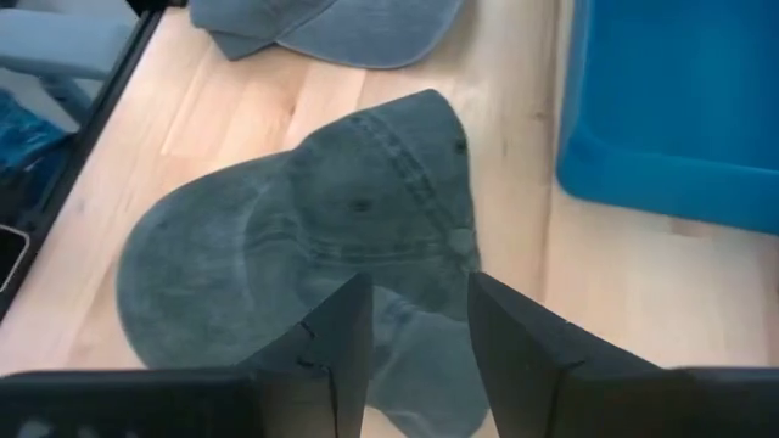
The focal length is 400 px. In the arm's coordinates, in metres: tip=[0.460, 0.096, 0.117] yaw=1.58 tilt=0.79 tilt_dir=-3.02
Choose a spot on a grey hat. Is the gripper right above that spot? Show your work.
Grey hat: at (342, 207)
Going straight down, the gripper lands at: (431, 330)
Offset right in the picture ≈ -0.046 m
Offset up in the picture ≈ 0.069 m
Picture right, in the arm's axes = (cos(yaw), sin(yaw)) = (cos(1.58), sin(1.58)) = (-0.009, 1.000)
Picture up, in the arm's axes = (-sin(yaw), cos(yaw)) = (-1.000, -0.009)
Move = offset right × picture right + offset up × picture up = -0.046 × (-0.009, 1.000) + 0.069 × (-1.000, -0.009) = (-0.069, -0.047) m
Target = tip + move = (0.460, 0.096) + (-0.069, -0.047) = (0.391, 0.049) m
Length of the move = √((-0.069)² + (-0.047)²) = 0.083 m
Lined up (within 0.02 m)? 0.083 ≥ 0.02, so no
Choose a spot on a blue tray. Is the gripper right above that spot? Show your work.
Blue tray: at (670, 128)
Going straight down, the gripper lands at: (431, 330)
Offset right in the picture ≈ 0.159 m
Offset up in the picture ≈ 0.133 m
Picture right, in the arm's axes = (cos(yaw), sin(yaw)) = (cos(1.58), sin(1.58)) = (-0.009, 1.000)
Picture up, in the arm's axes = (-sin(yaw), cos(yaw)) = (-1.000, -0.009)
Move = offset right × picture right + offset up × picture up = 0.159 × (-0.009, 1.000) + 0.133 × (-1.000, -0.009) = (-0.134, 0.158) m
Target = tip + move = (0.460, 0.096) + (-0.134, 0.158) = (0.326, 0.254) m
Length of the move = √((-0.134)² + 0.158²) = 0.207 m
Lined up (within 0.02 m)? 0.207 ≥ 0.02, so no
